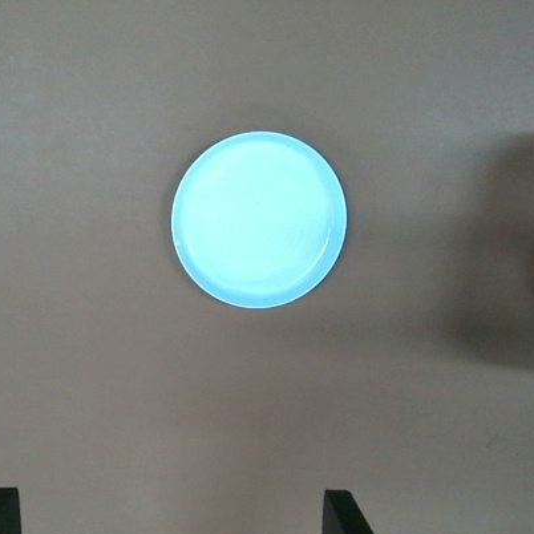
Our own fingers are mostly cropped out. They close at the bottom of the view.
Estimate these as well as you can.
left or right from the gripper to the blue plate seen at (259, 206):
right
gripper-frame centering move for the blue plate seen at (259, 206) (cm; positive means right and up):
[7.0, 15.4]
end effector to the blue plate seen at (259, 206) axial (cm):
40.4
